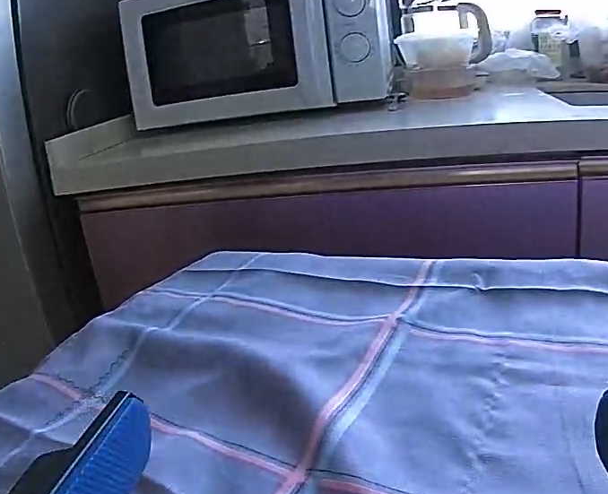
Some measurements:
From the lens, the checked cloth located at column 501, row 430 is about 0.26 meters away.
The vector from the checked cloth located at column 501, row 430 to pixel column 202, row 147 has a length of 0.59 meters.
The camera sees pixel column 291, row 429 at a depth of 0.28 meters.
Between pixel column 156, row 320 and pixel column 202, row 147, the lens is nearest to pixel column 156, row 320.
